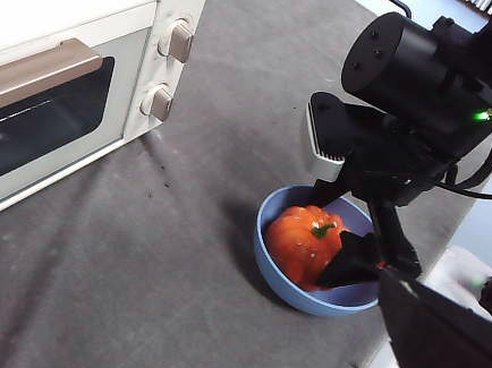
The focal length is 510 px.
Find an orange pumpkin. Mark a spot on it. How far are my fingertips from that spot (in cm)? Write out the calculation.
Where the fingertips would meet: at (194, 285), depth ≈ 12.3 cm
Orange pumpkin: at (303, 241), depth ≈ 47.1 cm
Forward = object depth - fingertip depth = 47.1 - 12.3 = 34.8 cm
Right of the fingertips ≈ 10.2 cm
Down from the fingertips ≈ 4.3 cm
Straight-line distance = sqrt(forward^2 + right^2 + down^2) = sqrt(34.8^2 + 10.2^2 + 4.3^2) = 36.5 cm
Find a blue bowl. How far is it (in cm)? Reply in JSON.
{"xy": [344, 300], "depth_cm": 48.2}
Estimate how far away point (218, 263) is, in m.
0.501
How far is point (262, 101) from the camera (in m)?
0.692
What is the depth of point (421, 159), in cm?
39.6
